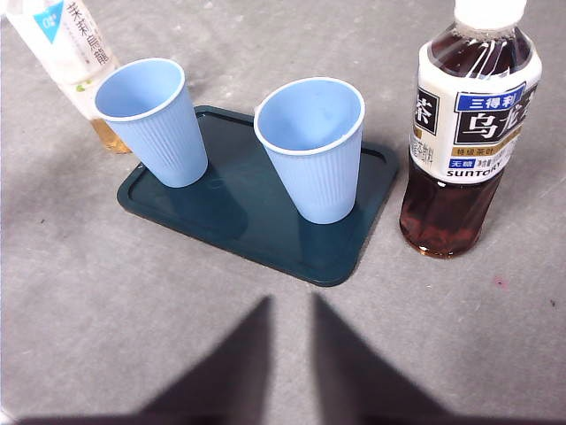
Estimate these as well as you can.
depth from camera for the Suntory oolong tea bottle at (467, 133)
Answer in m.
approx. 0.220 m
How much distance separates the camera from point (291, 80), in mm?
approx. 504 mm
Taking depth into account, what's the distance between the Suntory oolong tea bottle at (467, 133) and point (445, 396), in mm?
approx. 179 mm
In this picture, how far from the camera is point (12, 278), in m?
approx. 0.398 m
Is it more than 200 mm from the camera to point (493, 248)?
yes
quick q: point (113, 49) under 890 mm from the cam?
yes
